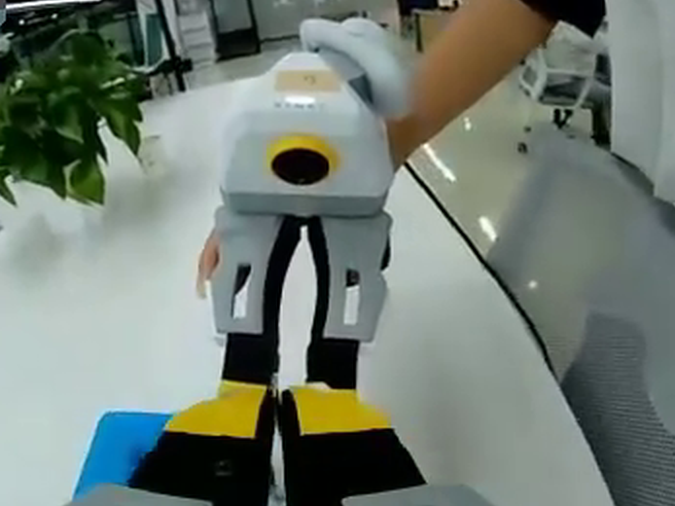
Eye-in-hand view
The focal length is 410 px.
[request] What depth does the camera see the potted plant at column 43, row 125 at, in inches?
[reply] 17.9 inches
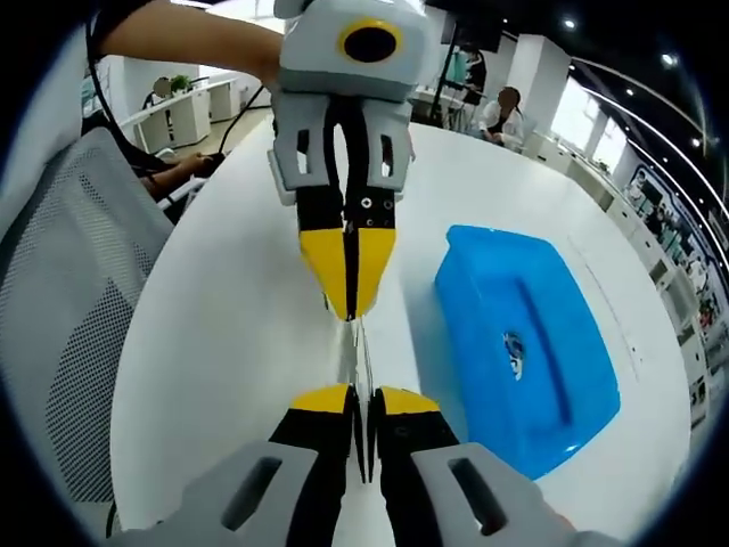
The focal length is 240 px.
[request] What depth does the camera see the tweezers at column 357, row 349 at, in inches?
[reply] 6.0 inches
